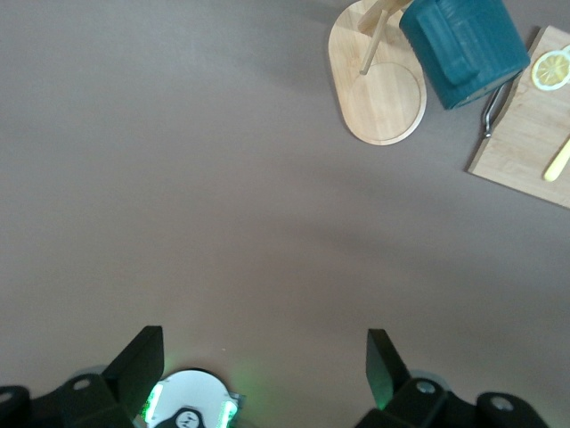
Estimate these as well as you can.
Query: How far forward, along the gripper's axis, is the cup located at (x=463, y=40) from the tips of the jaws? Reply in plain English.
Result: The gripper's remaining advance to be level with the cup located at (x=463, y=40) is 13.4 centimetres.
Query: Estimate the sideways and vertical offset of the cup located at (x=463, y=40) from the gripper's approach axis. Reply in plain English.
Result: The in-plane displacement from the gripper axis to the cup located at (x=463, y=40) amounts to 15.4 centimetres to the right and 19.6 centimetres up.
